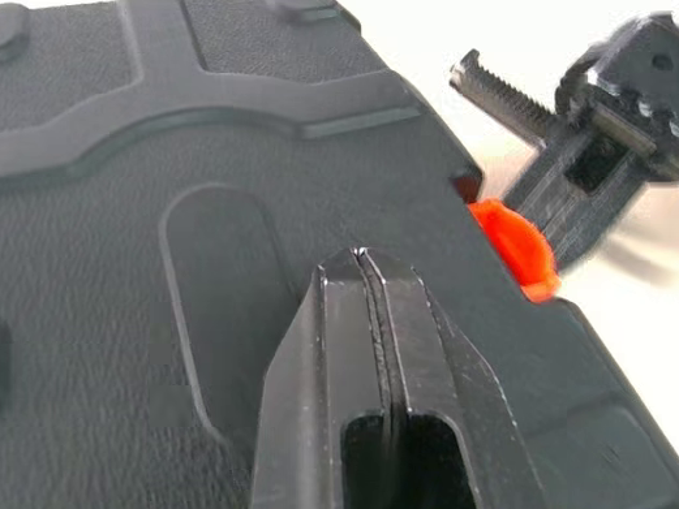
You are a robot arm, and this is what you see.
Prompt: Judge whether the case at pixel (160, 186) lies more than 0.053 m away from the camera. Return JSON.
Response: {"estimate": true}

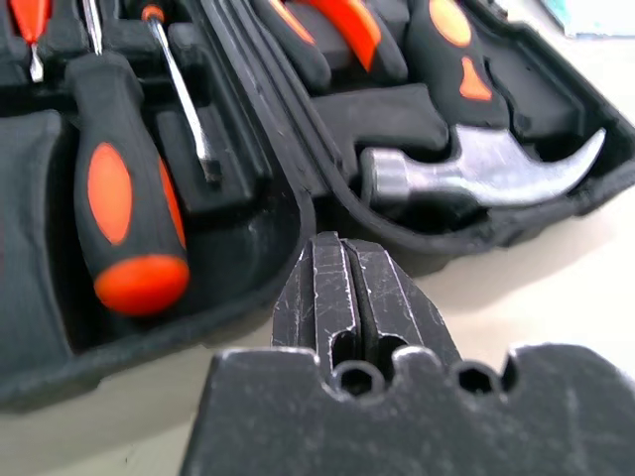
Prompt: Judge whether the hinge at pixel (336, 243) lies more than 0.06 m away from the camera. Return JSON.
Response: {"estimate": true}

